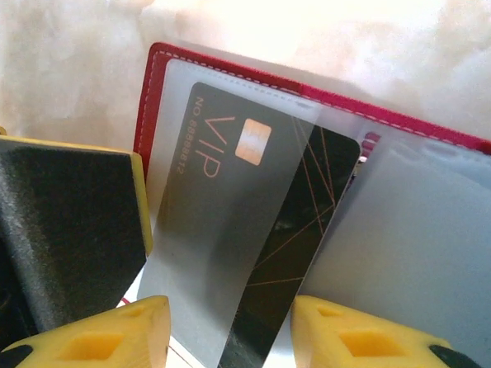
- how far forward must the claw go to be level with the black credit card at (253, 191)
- About 1.9 centimetres
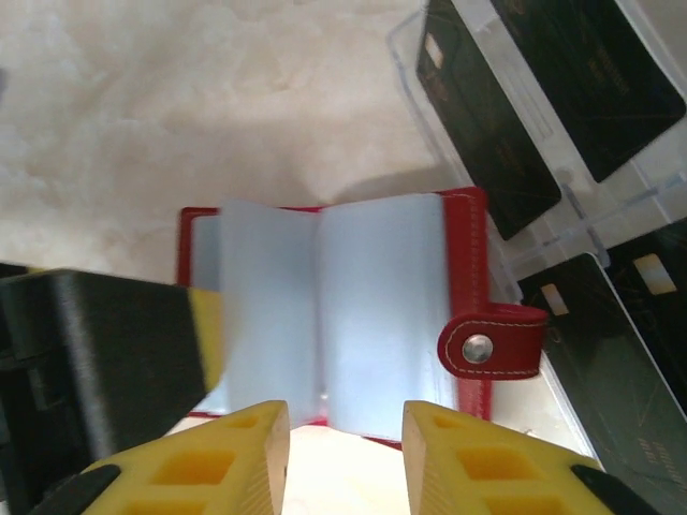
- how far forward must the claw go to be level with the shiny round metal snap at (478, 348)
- About 3.1 centimetres
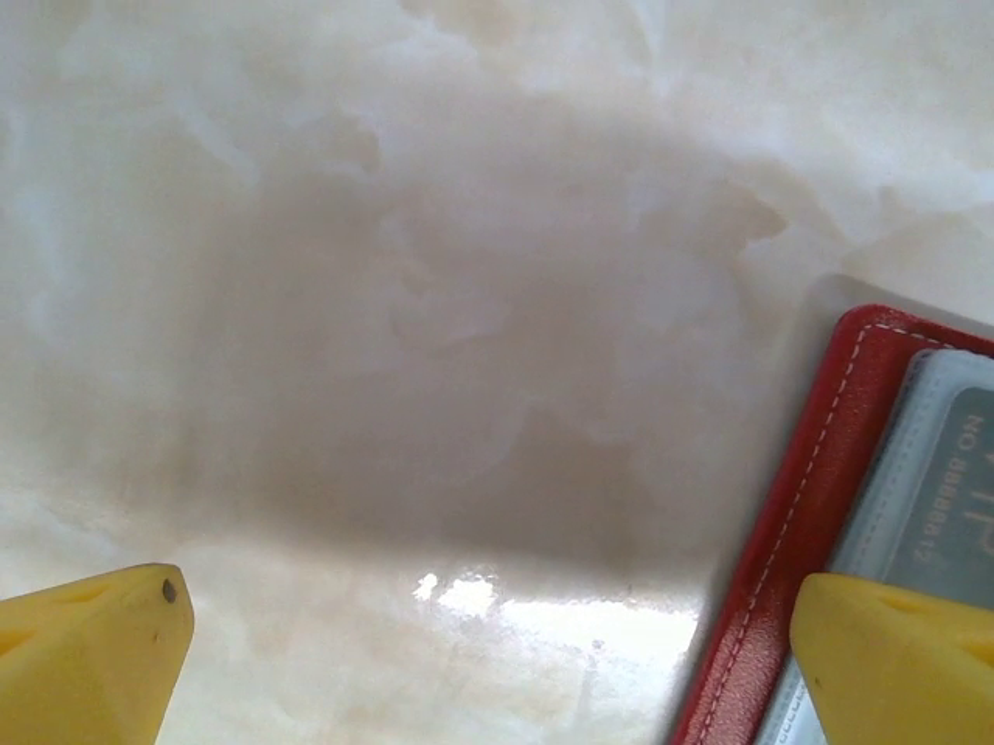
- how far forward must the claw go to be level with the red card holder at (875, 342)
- About 2.5 centimetres
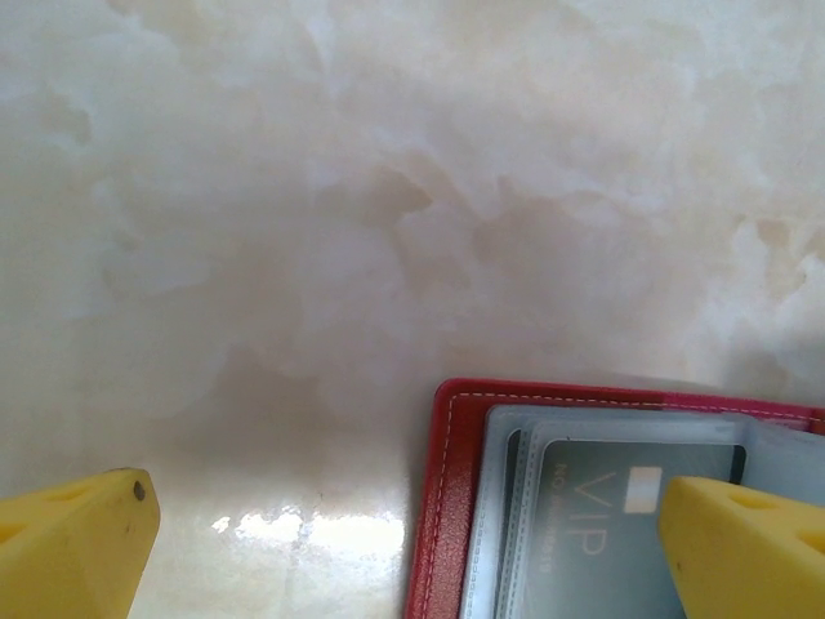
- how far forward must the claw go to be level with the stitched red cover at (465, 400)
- About 2.6 centimetres
